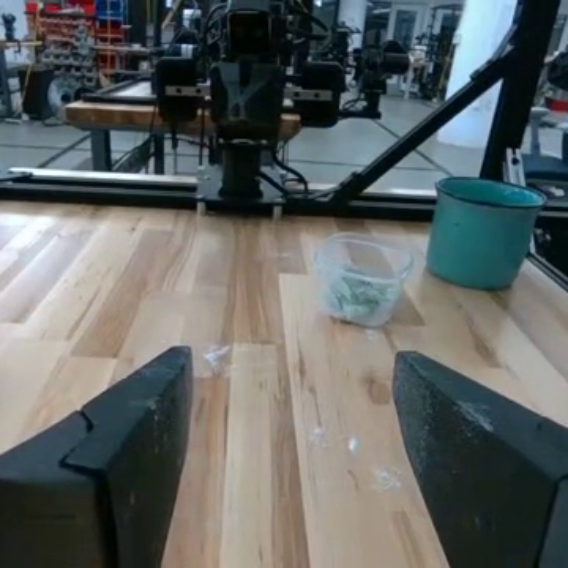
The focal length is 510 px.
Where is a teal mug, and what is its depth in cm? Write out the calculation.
Pixel: (488, 210)
Endpoints: (433, 227), (528, 240)
Span in the image = sqrt((528 - 433)^2 + (240 - 227)^2) = 96 px
Physical span: about 9.5 cm
Depth = focal length * physical span / span in the image = 510 * 9.5 / 96 = 50.5 cm
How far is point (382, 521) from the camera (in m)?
0.276
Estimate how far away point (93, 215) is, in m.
0.685
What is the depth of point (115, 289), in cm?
50.1
